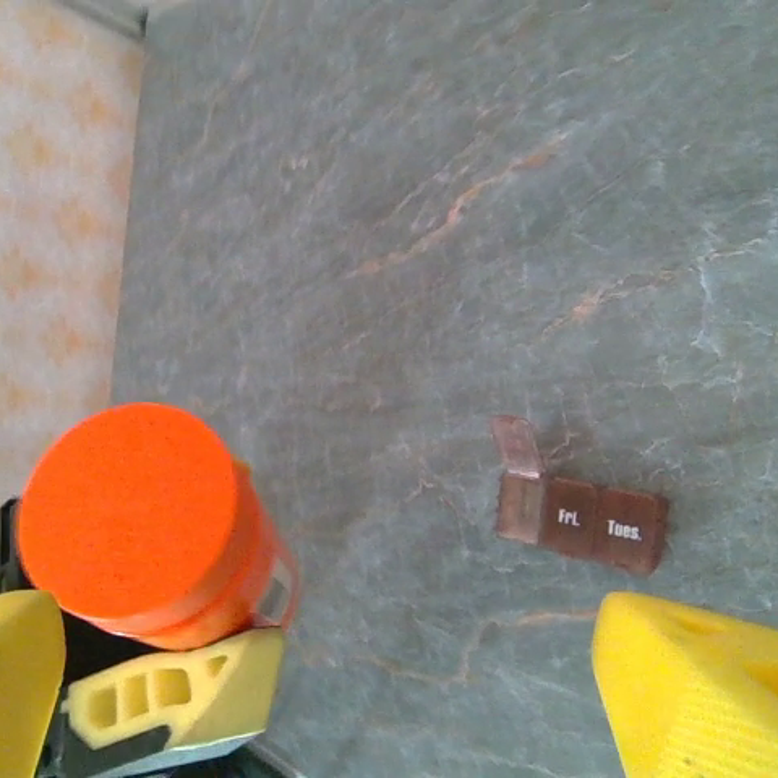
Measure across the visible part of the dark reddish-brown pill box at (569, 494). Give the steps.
Physical span ≈ 8.4 cm
Edges: (504, 475), (665, 522)
Apparent span = √((665 − 504)² + (522 − 475)²) = 168 px
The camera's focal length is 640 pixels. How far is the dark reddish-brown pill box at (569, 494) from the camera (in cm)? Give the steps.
Distance from the camera = focal length × physical span / apparent span = 640 × 8.4 / 168 = 32.0 cm
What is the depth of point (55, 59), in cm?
73.5
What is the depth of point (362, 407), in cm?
46.5
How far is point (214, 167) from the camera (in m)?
0.616
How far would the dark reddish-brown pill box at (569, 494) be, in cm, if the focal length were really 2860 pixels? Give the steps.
Distance from the camera = focal length × physical span / apparent span = 2860 × 8.4 / 168 = 143.0 cm
